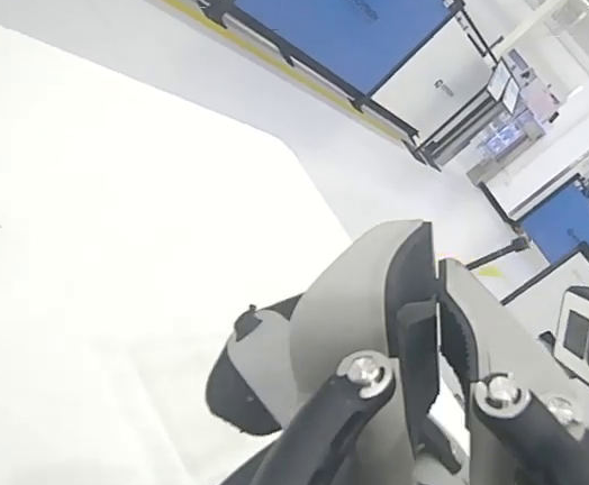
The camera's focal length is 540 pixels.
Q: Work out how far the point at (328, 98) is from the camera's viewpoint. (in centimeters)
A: 305.6 centimeters.
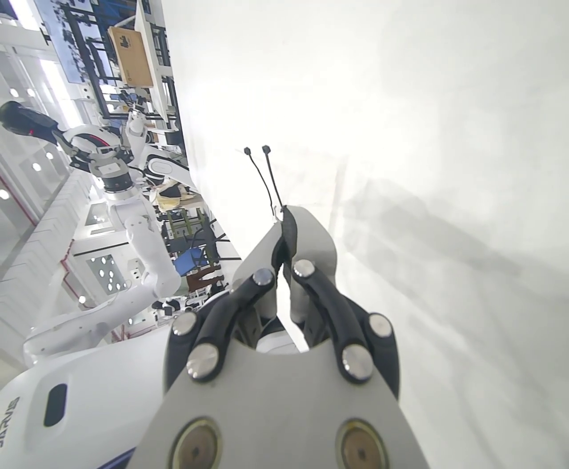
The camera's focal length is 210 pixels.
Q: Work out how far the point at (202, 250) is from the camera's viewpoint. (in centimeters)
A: 265.7 centimeters.
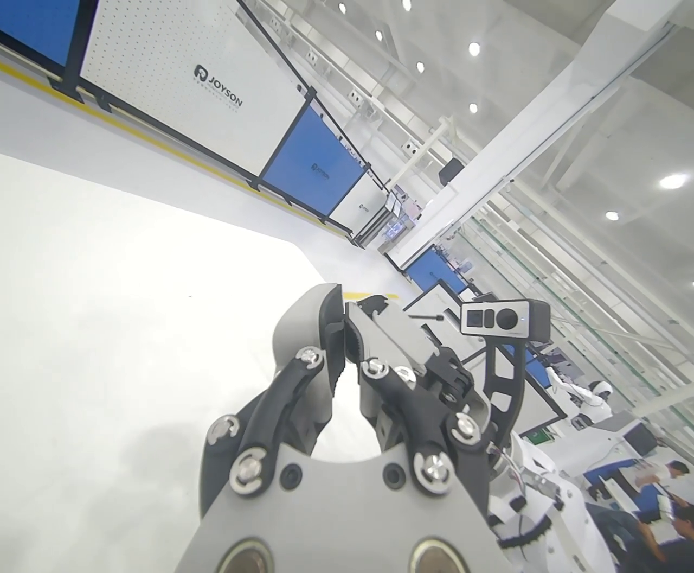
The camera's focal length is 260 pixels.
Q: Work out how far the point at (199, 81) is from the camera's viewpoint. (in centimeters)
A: 152.8 centimeters.
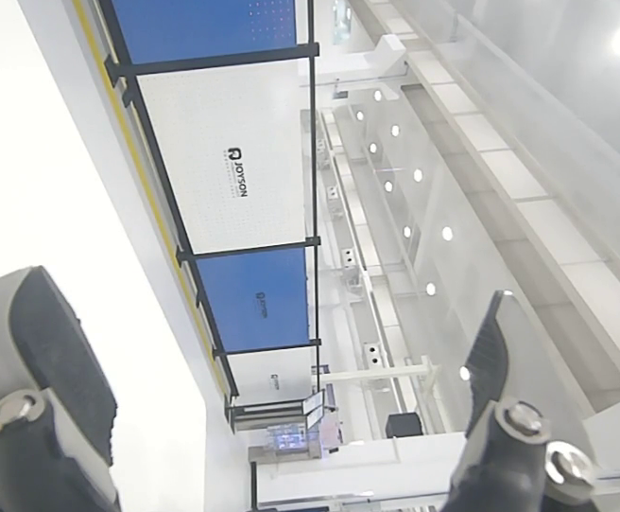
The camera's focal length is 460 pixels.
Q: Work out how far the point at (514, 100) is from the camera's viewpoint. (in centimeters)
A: 508.8 centimeters.
